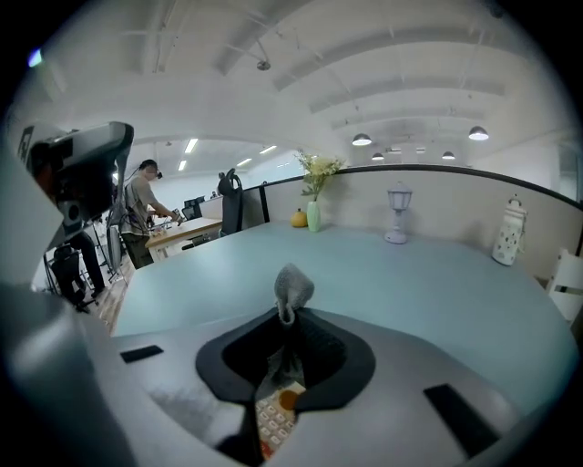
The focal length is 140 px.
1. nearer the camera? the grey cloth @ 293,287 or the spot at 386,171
grey cloth @ 293,287
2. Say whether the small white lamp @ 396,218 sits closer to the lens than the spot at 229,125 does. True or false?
true
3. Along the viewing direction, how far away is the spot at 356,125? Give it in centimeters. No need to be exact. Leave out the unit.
381
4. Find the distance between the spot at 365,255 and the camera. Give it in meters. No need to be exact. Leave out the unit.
0.34
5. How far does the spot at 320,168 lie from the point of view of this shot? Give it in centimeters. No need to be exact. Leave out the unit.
47
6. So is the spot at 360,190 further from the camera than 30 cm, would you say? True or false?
true
